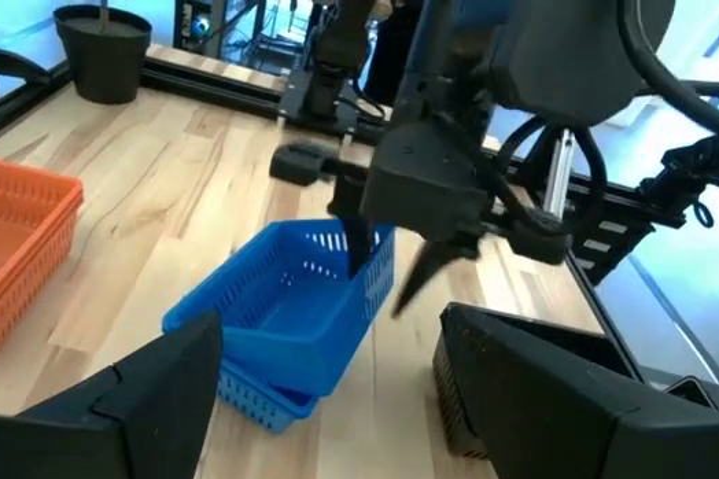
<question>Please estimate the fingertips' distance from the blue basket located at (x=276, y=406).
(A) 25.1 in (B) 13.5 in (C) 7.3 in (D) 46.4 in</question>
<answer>C</answer>
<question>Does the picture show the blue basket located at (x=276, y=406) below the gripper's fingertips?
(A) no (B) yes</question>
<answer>B</answer>
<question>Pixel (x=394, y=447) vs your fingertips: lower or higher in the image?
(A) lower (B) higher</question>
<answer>A</answer>
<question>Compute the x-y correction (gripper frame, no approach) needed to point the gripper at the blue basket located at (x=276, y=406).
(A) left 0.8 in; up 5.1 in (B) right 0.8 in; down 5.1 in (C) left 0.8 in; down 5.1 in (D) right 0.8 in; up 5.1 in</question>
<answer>C</answer>
